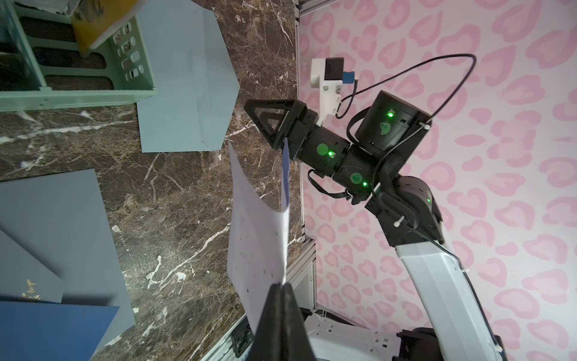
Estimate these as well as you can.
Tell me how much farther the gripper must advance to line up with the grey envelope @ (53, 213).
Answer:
0.120m from the fingertips.
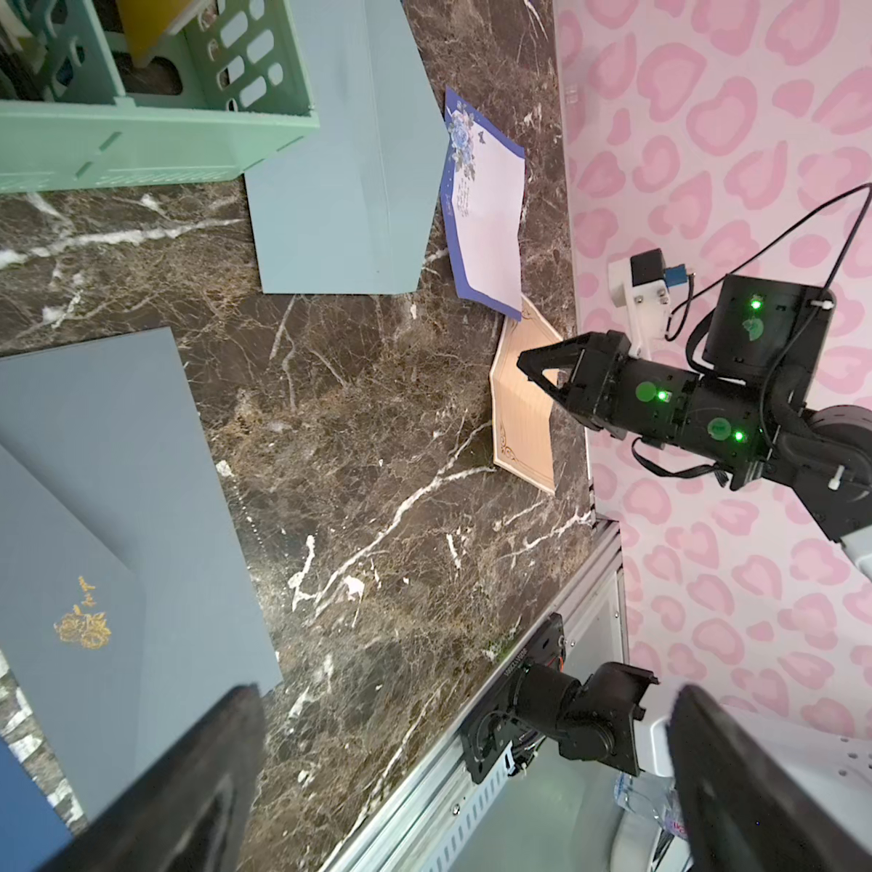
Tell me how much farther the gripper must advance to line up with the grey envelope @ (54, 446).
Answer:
0.137m from the fingertips.
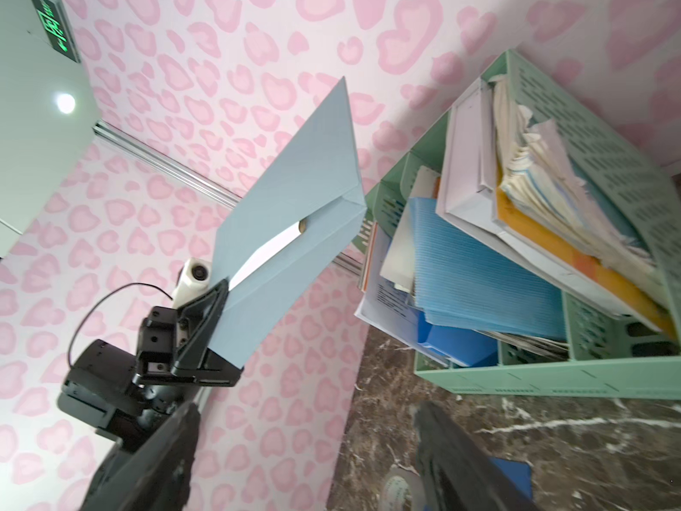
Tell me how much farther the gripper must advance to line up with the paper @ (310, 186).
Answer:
0.140m from the fingertips.
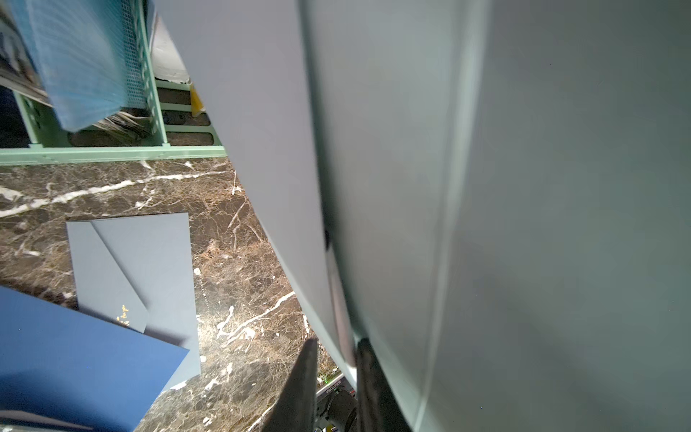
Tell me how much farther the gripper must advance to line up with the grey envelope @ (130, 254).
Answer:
0.174m from the fingertips.
